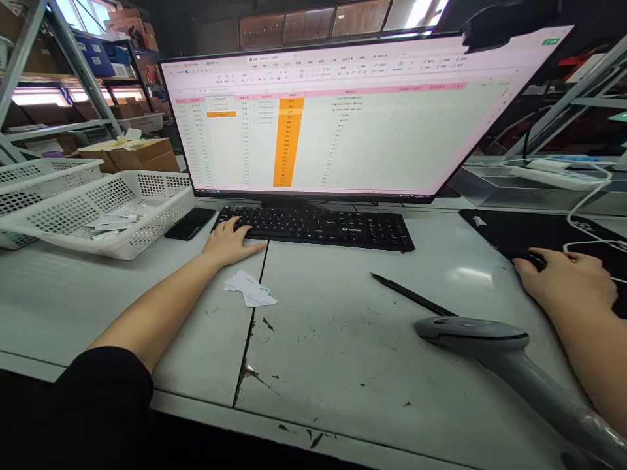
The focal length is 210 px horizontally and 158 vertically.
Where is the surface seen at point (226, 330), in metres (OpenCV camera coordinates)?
(-0.125, 0.190, 0.285)

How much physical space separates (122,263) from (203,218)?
0.24 metres

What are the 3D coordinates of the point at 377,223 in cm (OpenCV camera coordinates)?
(13.7, -3.6, 56.0)

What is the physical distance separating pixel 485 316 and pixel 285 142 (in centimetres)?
48.9

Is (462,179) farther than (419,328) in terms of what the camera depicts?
Yes

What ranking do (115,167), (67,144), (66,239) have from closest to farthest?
(66,239)
(115,167)
(67,144)

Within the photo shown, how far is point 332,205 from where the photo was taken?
26.08 inches

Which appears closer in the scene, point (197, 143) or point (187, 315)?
point (187, 315)

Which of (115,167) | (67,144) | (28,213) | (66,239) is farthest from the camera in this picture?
(67,144)

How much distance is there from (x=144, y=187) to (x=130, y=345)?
0.65 m

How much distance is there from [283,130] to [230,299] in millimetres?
416

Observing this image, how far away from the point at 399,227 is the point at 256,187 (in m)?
0.35

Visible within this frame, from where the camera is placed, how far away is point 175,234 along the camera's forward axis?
0.44m

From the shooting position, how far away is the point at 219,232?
1.370ft

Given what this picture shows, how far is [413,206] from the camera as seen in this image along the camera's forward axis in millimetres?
743

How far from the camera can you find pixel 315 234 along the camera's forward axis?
19.76 inches

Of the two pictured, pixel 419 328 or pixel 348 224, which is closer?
pixel 419 328

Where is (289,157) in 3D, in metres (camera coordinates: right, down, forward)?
(-0.048, -0.210, 0.431)

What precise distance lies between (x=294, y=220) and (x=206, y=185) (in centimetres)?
24.7

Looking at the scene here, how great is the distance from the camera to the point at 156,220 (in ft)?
1.25

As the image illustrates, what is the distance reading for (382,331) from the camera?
14.07 inches

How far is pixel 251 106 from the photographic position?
0.34 meters

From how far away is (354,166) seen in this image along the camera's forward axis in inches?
18.57
